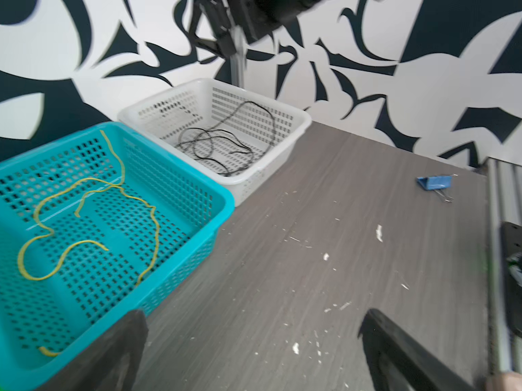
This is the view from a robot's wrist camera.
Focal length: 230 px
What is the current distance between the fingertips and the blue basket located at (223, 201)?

The blue basket located at (223, 201) is located 23.4 cm from the end effector's fingertips.

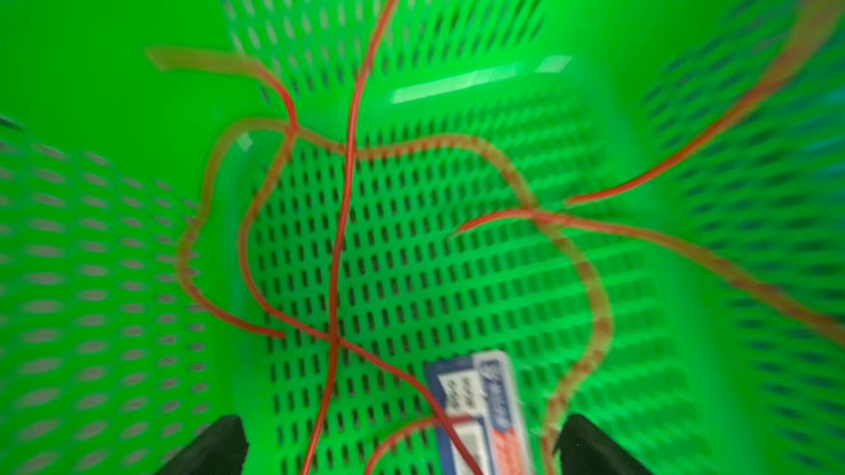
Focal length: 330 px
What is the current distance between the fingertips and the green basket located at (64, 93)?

The green basket located at (64, 93) is located 14.0 cm from the end effector's fingertips.

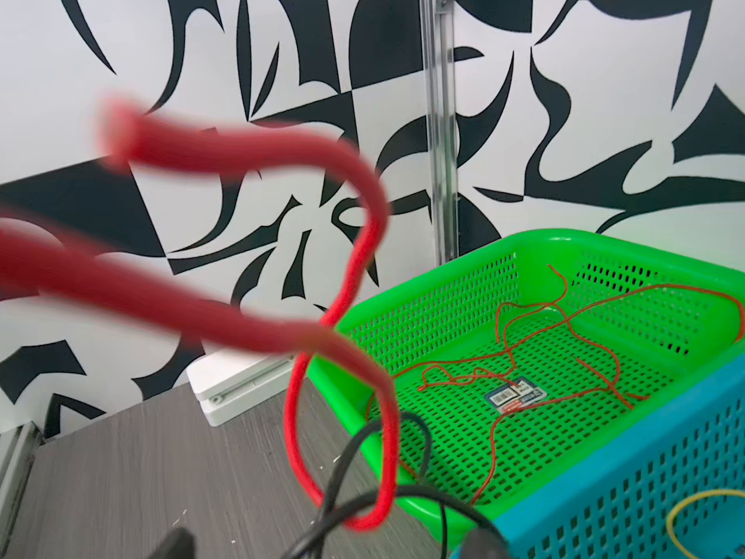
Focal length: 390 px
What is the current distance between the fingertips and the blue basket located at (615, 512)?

The blue basket located at (615, 512) is located 21.9 cm from the end effector's fingertips.

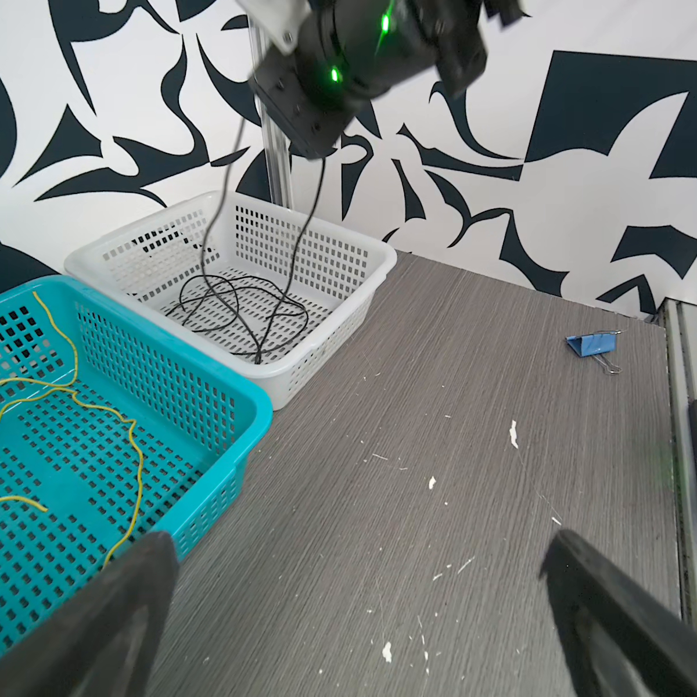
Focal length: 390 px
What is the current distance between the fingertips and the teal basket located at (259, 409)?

The teal basket located at (259, 409) is located 23.6 cm from the end effector's fingertips.

